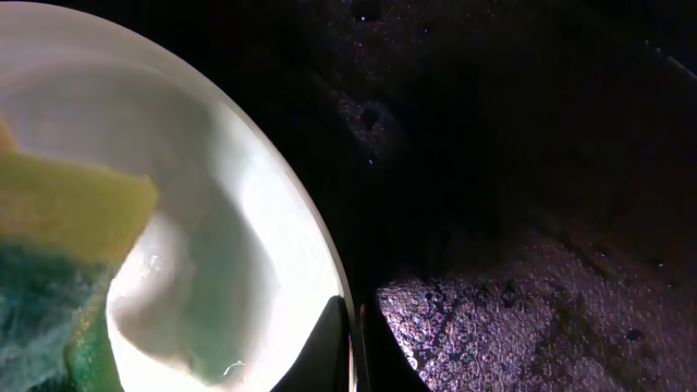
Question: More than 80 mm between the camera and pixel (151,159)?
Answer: yes

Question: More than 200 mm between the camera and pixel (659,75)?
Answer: no

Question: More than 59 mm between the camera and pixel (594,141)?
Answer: yes

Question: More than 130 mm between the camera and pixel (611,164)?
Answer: no

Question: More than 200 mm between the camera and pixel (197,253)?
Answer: no

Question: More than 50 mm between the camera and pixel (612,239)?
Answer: yes

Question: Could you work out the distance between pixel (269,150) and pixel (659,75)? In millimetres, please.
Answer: 96

